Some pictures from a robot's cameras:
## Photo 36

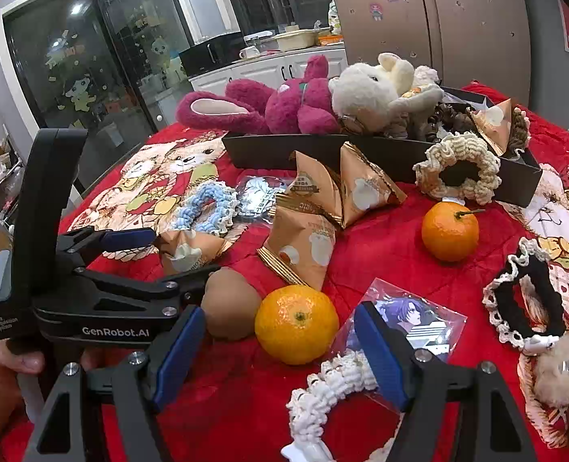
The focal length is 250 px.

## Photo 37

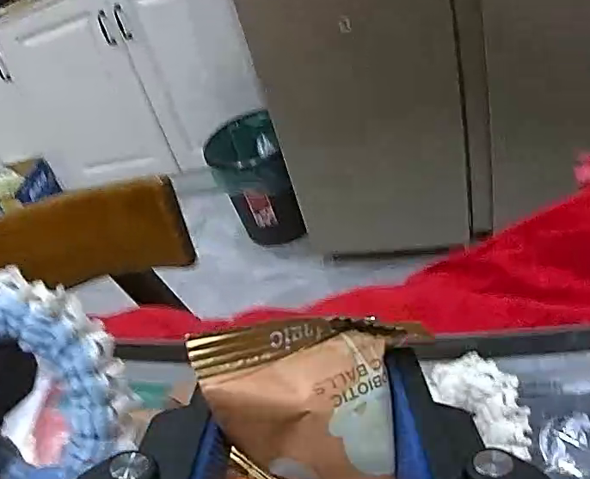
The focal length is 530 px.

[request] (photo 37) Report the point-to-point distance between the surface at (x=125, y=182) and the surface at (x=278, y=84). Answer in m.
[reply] They're about 0.689m apart.
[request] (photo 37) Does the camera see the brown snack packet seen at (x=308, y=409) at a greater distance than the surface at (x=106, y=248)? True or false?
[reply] False
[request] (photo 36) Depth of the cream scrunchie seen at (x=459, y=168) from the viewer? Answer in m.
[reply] I'd estimate 0.151m.
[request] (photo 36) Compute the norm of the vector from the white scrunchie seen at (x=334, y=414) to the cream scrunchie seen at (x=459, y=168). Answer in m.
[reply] About 0.183m, straight-line.
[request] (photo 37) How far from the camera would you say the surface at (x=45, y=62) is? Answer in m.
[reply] The camera is 1.470m from the surface at (x=45, y=62).
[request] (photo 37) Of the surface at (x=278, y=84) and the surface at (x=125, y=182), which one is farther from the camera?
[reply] The farther one is the surface at (x=278, y=84).
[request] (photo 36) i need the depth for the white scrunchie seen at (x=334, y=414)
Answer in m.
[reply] Close to 0.089m.
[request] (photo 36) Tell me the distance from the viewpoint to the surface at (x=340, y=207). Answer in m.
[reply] It's 0.172m away.
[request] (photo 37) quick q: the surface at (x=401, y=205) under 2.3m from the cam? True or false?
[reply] True
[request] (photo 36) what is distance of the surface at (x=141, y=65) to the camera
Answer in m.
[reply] The depth is 1.360m.
